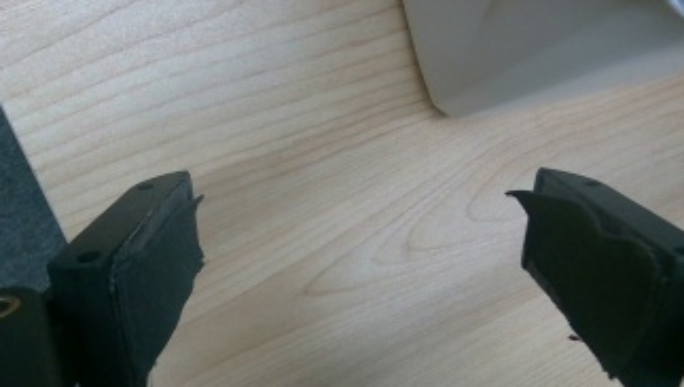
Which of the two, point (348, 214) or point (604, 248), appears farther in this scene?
point (348, 214)

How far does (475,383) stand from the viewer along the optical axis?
0.20 metres

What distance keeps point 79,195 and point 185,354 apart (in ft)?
0.24

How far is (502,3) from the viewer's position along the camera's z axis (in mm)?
127

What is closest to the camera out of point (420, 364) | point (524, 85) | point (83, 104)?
point (524, 85)

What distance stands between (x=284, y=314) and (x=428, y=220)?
0.07m

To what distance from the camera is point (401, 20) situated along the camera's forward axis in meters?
0.20

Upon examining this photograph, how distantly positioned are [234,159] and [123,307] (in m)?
0.11

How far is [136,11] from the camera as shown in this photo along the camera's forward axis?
0.17m

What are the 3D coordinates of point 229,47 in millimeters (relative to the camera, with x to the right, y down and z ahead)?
(-44, -57, 181)

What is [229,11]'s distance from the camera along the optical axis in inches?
7.12

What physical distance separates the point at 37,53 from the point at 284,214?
0.353 ft

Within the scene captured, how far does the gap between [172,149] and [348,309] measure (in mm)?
94

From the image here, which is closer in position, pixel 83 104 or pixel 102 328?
pixel 102 328

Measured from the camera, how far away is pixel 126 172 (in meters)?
0.17

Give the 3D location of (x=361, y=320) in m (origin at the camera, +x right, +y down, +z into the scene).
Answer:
(0.008, 0.053, 0.189)

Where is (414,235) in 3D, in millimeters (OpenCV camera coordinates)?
(30, 18, 195)

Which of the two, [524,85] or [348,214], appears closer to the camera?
[524,85]

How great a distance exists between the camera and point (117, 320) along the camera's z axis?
71mm

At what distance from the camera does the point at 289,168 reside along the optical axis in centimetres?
18.4

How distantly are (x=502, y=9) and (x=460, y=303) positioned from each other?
0.397ft

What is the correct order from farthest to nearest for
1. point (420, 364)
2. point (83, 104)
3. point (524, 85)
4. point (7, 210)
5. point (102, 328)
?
point (7, 210)
point (420, 364)
point (83, 104)
point (524, 85)
point (102, 328)

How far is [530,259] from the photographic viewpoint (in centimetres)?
11.0
